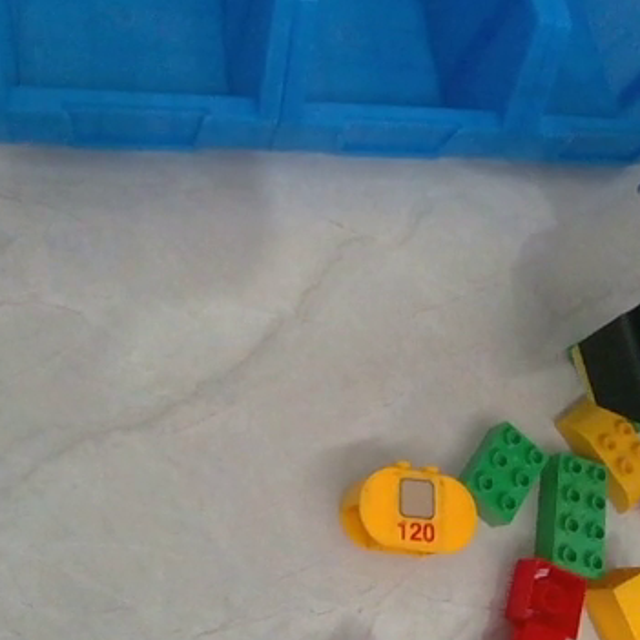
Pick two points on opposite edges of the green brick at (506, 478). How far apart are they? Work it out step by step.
True size ≈ 3.4 cm
Endpoints: (472, 456), (527, 492)
Apparent size = √((527 − 472)² + (492 − 456)²) = 66 px
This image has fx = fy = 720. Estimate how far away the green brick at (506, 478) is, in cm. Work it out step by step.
Depth = focal length × true size ÷ apparent size = 720 × 3.4 ÷ 66 = 37.1 cm
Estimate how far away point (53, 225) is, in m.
0.393
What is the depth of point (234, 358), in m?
0.393
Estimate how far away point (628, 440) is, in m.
0.421
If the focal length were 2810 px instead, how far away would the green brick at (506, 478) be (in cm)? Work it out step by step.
Depth = focal length × true size ÷ apparent size = 2810 × 3.4 ÷ 66 = 144.8 cm
